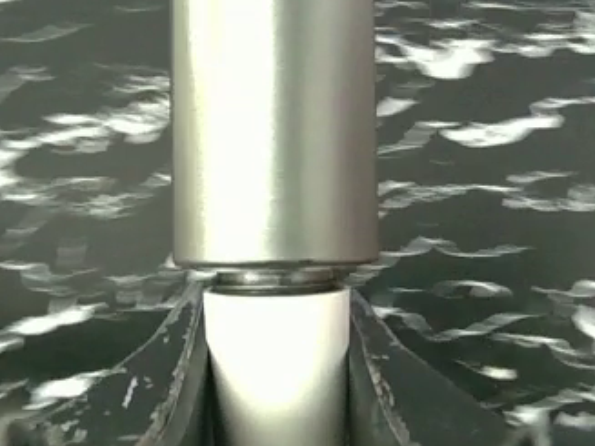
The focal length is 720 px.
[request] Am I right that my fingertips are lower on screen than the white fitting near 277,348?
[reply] no
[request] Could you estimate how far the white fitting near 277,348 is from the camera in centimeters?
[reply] approx. 10.7 centimeters
